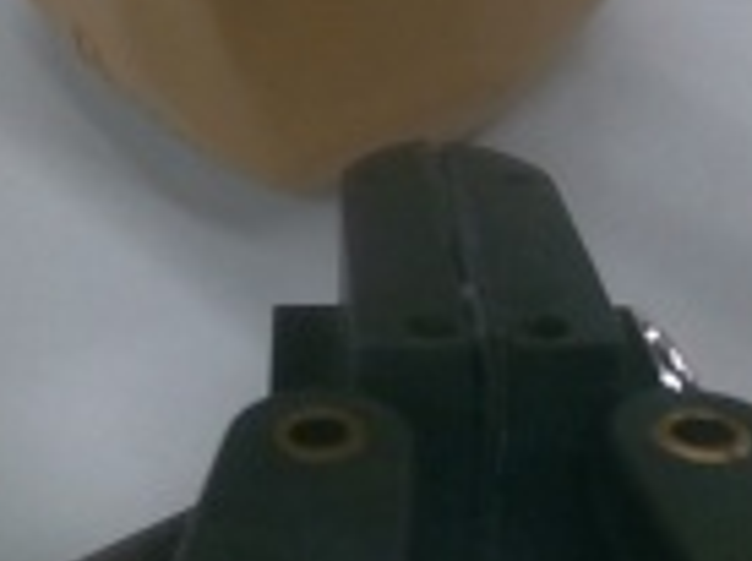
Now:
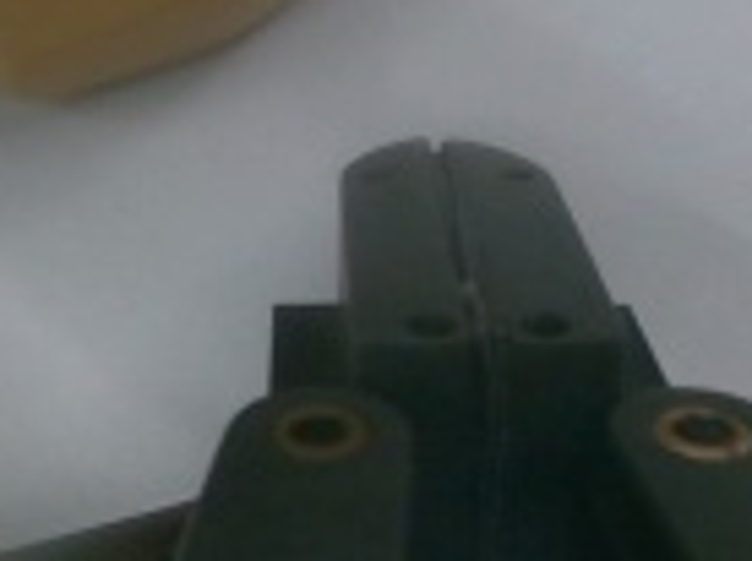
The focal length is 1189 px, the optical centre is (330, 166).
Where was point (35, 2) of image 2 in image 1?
[321, 106]
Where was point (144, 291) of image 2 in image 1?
hidden
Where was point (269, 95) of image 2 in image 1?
hidden
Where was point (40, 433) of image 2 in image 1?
hidden
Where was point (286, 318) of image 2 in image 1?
on the gripper
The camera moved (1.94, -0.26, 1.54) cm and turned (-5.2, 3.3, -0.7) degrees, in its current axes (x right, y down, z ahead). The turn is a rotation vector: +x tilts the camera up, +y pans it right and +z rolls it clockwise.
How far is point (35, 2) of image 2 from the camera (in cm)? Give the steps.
Match in image 1: (321, 106)
Lens distortion: small
Without the rotation = (321, 106) rotated by (5.2, -3.3, 0.7) degrees = (253, -4)
Shift in x = 253 - 35 = 218 px
Pixels from centre = 253 - 330 = -77 px
Depth = (focal length × move right - pixels from centre × move ahead) / shift = (1189 × 1.94 - (-77) × 1.54) / 218 = (2306.66 - (-118.58)) / 218 = 2425.24 / 218 = 11.1 cm
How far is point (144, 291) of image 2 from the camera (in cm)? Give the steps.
Match in image 1: hidden, so can't triangulate
Depth by eye ≈ 12.3 cm
